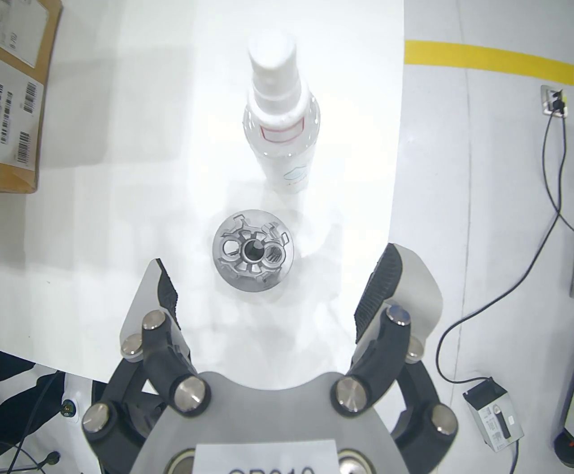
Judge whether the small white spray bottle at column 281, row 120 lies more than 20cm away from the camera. no
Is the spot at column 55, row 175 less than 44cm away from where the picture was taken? yes
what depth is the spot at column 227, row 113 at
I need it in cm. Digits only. 21.1
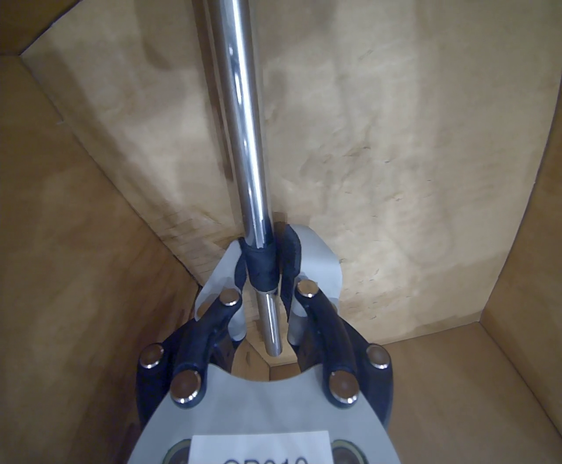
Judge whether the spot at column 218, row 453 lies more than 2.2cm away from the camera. yes
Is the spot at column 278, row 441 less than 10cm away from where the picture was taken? yes
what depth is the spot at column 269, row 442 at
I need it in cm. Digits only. 5.3
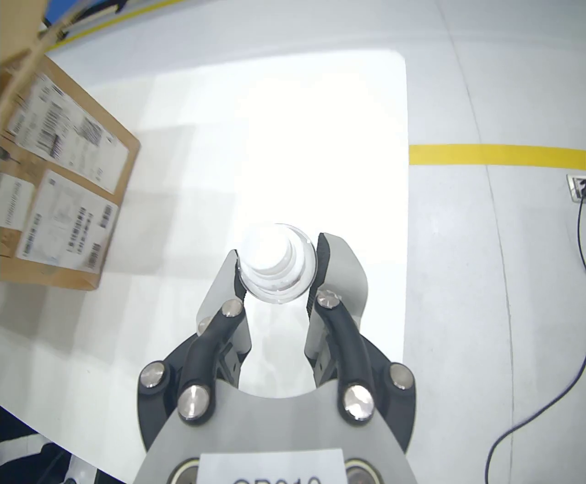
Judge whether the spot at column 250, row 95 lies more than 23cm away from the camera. yes
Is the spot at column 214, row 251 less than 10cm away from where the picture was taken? no
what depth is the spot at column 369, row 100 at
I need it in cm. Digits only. 29.1
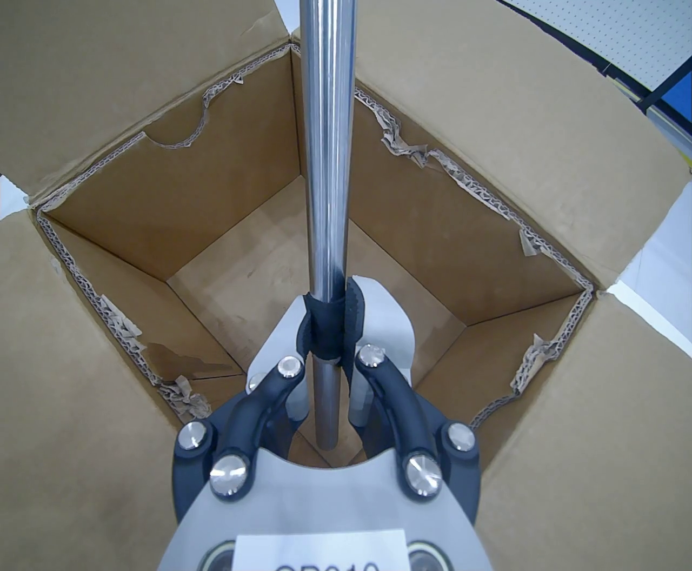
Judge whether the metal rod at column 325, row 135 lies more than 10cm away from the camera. no
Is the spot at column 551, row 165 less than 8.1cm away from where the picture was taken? no
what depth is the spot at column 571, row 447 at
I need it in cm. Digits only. 13.5
